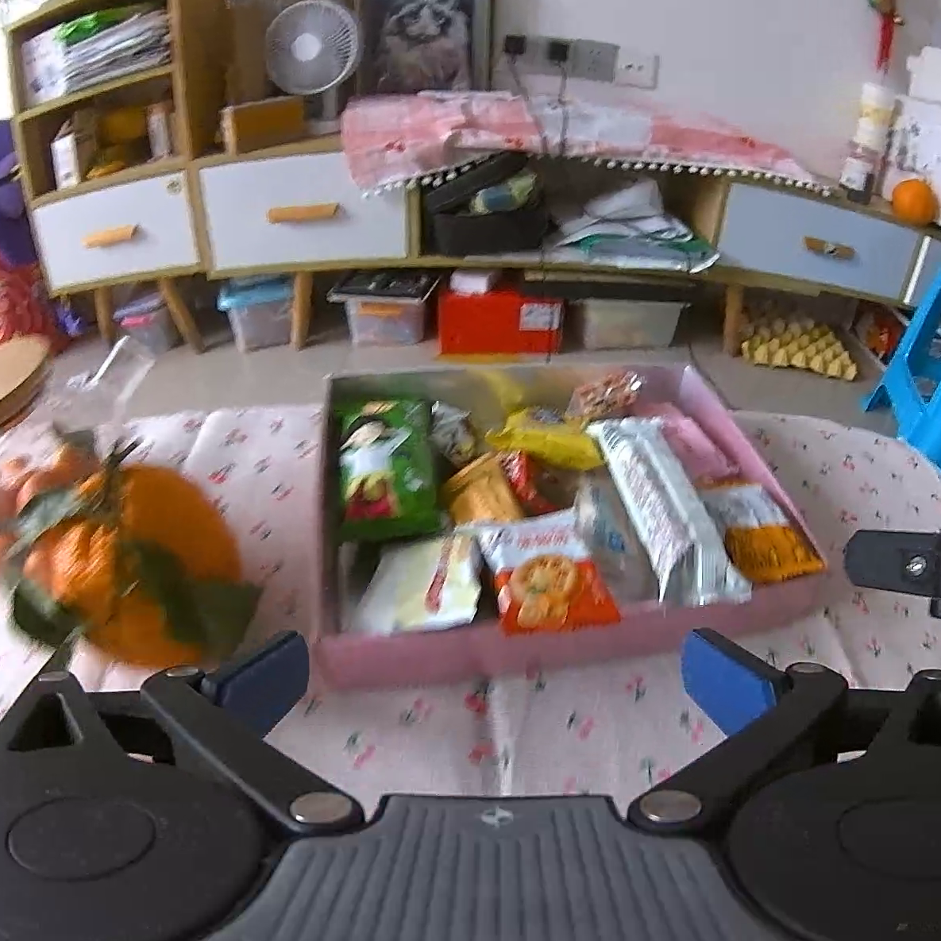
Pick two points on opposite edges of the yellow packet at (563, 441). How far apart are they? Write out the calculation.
Actual size ≈ 5.6 cm
Endpoints: (505, 424), (599, 452)
Size in pixels = √((599 − 505)² + (452 − 424)²) = 98 px
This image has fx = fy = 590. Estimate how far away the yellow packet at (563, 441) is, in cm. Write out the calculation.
Distance = focal length × actual size ÷ size in pixels = 590 × 5.6 ÷ 98 = 33.7 cm
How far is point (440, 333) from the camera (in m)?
1.056
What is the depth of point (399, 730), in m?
0.243
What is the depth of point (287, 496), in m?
0.343
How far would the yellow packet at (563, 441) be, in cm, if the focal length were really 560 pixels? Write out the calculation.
Distance = focal length × actual size ÷ size in pixels = 560 × 5.6 ÷ 98 = 32.0 cm
